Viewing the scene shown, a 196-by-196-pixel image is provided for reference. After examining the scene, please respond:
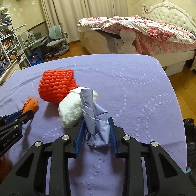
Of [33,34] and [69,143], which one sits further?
[33,34]

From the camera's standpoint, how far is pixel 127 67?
0.670 ft

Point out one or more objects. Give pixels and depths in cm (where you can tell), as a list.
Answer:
- white wad (72, 110): 11.1 cm
- red net (57, 86)
- pale blue crumpled wad (97, 129): 10.1 cm

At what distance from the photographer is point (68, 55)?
72.00 inches

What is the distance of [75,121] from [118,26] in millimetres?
526

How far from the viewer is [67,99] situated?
12.2 cm

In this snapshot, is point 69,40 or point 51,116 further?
point 69,40

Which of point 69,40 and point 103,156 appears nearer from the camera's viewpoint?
point 103,156

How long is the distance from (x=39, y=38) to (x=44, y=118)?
9.165ft

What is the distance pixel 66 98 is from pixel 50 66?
246 mm

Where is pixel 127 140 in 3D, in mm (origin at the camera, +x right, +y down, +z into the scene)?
(26, 37, 72)

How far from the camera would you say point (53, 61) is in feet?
1.05

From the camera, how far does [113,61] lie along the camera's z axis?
23.3 centimetres

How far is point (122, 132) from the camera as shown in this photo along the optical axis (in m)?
0.09

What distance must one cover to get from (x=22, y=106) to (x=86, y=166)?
21.6 centimetres

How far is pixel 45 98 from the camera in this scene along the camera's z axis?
14.1 centimetres

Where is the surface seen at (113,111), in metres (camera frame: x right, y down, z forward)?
(0.024, 0.020, 0.140)

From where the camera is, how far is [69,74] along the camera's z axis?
0.489 feet
